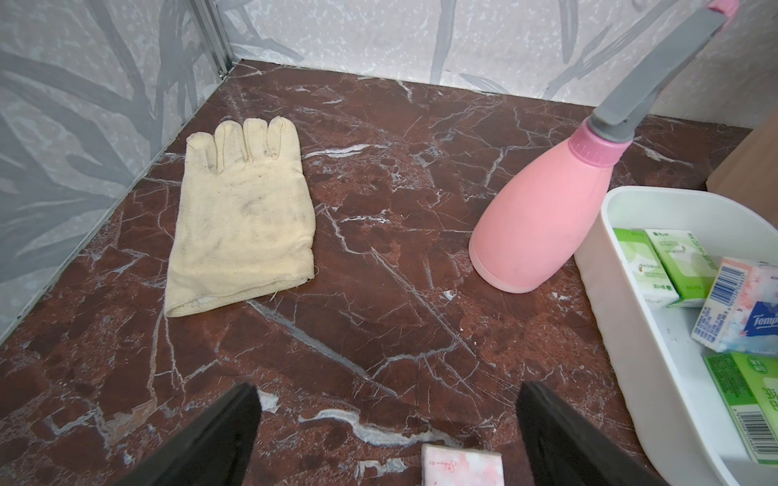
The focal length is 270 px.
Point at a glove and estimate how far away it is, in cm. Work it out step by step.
Position in the image: (241, 254)
Edges: (178, 215), (314, 219)
Size in pixels = sqrt((314 - 178)**2 + (219 - 215)**2) = 136 px
Actual size ~ 14.5 cm
Distance from the camera = focal length * actual size / size in pixels = 270 * 14.5 / 136 = 28.8 cm
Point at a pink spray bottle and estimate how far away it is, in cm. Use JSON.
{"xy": [539, 218], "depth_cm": 20.6}
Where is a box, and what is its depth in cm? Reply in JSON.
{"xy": [690, 267], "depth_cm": 26.1}
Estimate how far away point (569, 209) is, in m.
0.193
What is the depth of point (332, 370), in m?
0.228
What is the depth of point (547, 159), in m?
0.197
